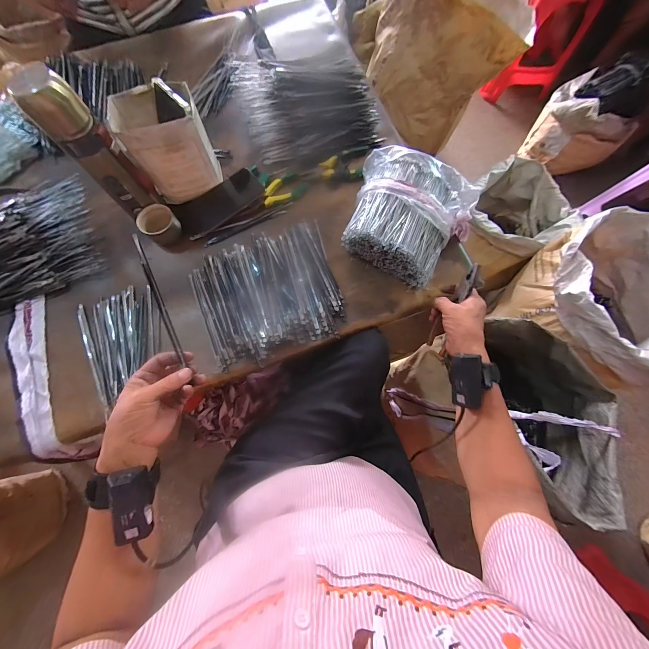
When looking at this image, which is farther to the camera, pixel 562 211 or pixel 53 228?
pixel 562 211

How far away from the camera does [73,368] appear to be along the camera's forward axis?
1.552ft

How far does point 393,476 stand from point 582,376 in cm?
47.7

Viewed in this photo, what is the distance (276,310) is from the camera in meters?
0.473

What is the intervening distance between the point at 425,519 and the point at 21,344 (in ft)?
2.412

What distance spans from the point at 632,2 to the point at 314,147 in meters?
1.866

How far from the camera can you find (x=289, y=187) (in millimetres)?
561

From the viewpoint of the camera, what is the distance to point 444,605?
7.86 inches

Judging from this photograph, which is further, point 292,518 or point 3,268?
point 3,268

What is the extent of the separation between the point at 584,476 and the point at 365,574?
0.615 m

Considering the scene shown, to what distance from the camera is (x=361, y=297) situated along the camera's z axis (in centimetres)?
51.9

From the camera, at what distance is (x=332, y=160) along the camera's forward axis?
1.866ft

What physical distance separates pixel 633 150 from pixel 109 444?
212.3cm

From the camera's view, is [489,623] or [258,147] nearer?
[489,623]

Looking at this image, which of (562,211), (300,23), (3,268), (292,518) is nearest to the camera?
(292,518)

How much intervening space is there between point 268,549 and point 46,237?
23.65 inches

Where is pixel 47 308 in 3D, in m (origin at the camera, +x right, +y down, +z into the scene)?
(-0.495, -0.029, 0.498)

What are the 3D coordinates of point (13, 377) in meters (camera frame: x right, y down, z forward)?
(-0.508, 0.087, 0.455)

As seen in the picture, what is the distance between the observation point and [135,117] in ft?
1.483

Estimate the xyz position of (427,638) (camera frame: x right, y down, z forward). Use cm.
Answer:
(6.5, 19.8, 17.6)

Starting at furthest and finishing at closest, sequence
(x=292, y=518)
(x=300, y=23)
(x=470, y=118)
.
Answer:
1. (x=470, y=118)
2. (x=300, y=23)
3. (x=292, y=518)

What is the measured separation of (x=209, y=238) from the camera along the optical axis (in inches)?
21.13

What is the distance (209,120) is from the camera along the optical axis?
62.3 centimetres
